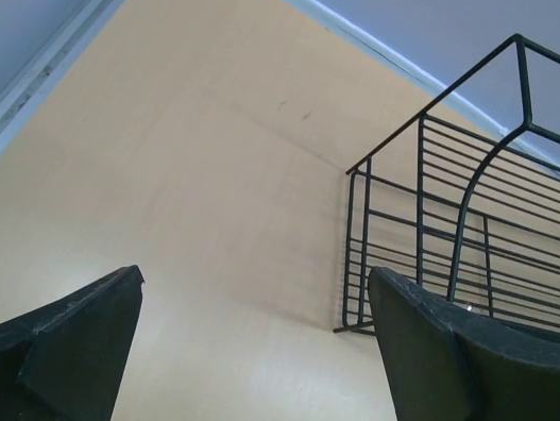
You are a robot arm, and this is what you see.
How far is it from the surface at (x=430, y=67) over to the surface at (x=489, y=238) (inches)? The actual distance between the surface at (x=430, y=67) and the surface at (x=489, y=238) is close to 10.6 in.
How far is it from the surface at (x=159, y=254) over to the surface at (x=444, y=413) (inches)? The actual distance between the surface at (x=159, y=254) and the surface at (x=444, y=413) is close to 13.7 in.
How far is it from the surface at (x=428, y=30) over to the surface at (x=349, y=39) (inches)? The actual distance between the surface at (x=428, y=30) and the surface at (x=349, y=39) is close to 4.3 in.
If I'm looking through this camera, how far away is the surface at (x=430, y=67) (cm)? The surface at (x=430, y=67) sits 63.9 cm from the camera.
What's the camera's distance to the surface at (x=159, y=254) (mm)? Seen from the camera, the surface at (x=159, y=254) lies at a depth of 400 mm.
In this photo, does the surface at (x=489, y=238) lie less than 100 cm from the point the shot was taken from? Yep.
